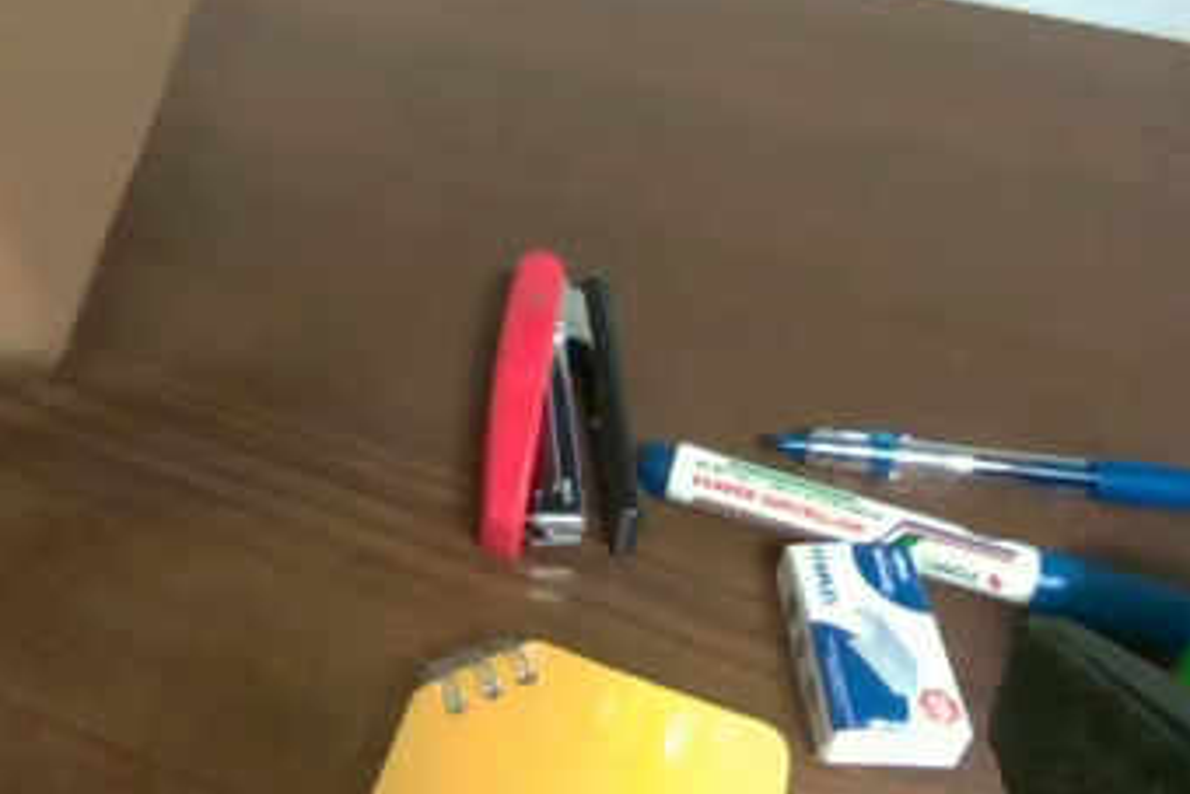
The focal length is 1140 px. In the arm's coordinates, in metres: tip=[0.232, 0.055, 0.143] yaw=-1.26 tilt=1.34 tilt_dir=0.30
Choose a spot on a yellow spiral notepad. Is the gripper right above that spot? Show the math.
Yellow spiral notepad: pixel (565, 774)
Spot straight below the gripper: below the image
Error right in the image: about 0.027 m
Error up in the image: about 0.065 m
Image right, in the arm's axes = (cos(yaw), sin(yaw)) = (cos(-1.26), sin(-1.26)) = (0.306, -0.952)
Image up, in the arm's axes = (-sin(yaw), cos(yaw)) = (0.952, 0.306)
Move = error right * image right + error up * image up = 0.027 * (0.306, -0.952) + 0.065 * (0.952, 0.306) = (0.070, -0.006) m
Goal = tip + move = (0.232, 0.055) + (0.070, -0.006) = (0.302, 0.049) m
Distance to move = sqrt(0.070^2 + (-0.006)^2) = 0.070 m
Lined up (within 0.02 m)? 0.070 >= 0.02, so no
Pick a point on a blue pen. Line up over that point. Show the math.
Blue pen: pixel (876, 456)
Spot straight below the gripper: below the image
Error right in the image: about 0.123 m
Error up in the image: about 0.162 m
Image right, in the arm's axes = (cos(yaw), sin(yaw)) = (cos(-1.26), sin(-1.26)) = (0.306, -0.952)
Image up, in the arm's axes = (-sin(yaw), cos(yaw)) = (0.952, 0.306)
Move = error right * image right + error up * image up = 0.123 * (0.306, -0.952) + 0.162 * (0.952, 0.306) = (0.192, -0.068) m
Goal = tip + move = (0.232, 0.055) + (0.192, -0.068) = (0.424, -0.013) m
Distance to move = sqrt(0.192^2 + (-0.068)^2) = 0.204 m
Already lined up (within 0.02 m)? 0.204 >= 0.02, so no
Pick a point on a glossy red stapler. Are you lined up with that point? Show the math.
Glossy red stapler: pixel (558, 376)
Spot straight below the gripper: below the image
Error right in the image: about 0.033 m
Error up in the image: about 0.177 m
Image right, in the arm's axes = (cos(yaw), sin(yaw)) = (cos(-1.26), sin(-1.26)) = (0.306, -0.952)
Image up, in the arm's axes = (-sin(yaw), cos(yaw)) = (0.952, 0.306)
Move = error right * image right + error up * image up = 0.033 * (0.306, -0.952) + 0.177 * (0.952, 0.306) = (0.179, 0.023) m
Goal = tip + move = (0.232, 0.055) + (0.179, 0.023) = (0.411, 0.078) m
Distance to move = sqrt(0.179^2 + 0.023^2) = 0.180 m
Lined up (within 0.02 m)? 0.180 >= 0.02, so no
